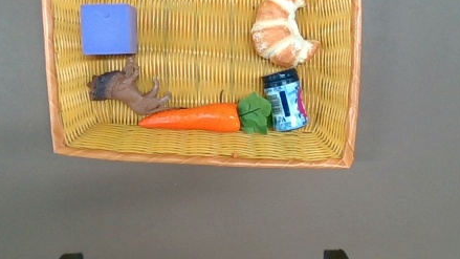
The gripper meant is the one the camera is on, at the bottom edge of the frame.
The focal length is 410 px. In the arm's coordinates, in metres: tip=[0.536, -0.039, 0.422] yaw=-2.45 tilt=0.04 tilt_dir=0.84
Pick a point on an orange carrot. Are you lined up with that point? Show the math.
Orange carrot: at (217, 117)
Spot straight below the gripper: (233, 119)
Error right in the image ~ -0.022 m
Error up in the image ~ 0.001 m
Image right, in the arm's axes = (cos(yaw), sin(yaw)) = (cos(-2.45), sin(-2.45)) = (-0.770, -0.638)
Image up, in the arm's axes = (-sin(yaw), cos(yaw)) = (0.638, -0.770)
Move = error right * image right + error up * image up = -0.022 * (-0.770, -0.638) + 0.001 * (0.638, -0.770) = (0.018, 0.013) m
New position = tip + move = (0.536, -0.039) + (0.018, 0.013) = (0.554, -0.026) m
Distance to move = sqrt(0.018**2 + 0.013**2) = 0.022 m
Lined up (within 0.02 m)? 0.022 >= 0.02, so no
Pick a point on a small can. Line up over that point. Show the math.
Small can: at (283, 91)
Spot straight below the gripper: (233, 119)
Error right in the image ~ 0.065 m
Error up in the image ~ 0.037 m
Image right, in the arm's axes = (cos(yaw), sin(yaw)) = (cos(-2.45), sin(-2.45)) = (-0.770, -0.638)
Image up, in the arm's axes = (-sin(yaw), cos(yaw)) = (0.638, -0.770)
Move = error right * image right + error up * image up = 0.065 * (-0.770, -0.638) + 0.037 * (0.638, -0.770) = (-0.026, -0.070) m
New position = tip + move = (0.536, -0.039) + (-0.026, -0.070) = (0.510, -0.109) m
Distance to move = sqrt((-0.026)**2 + (-0.070)**2) = 0.075 m
Already lined up (within 0.02 m)? 0.075 >= 0.02, so no
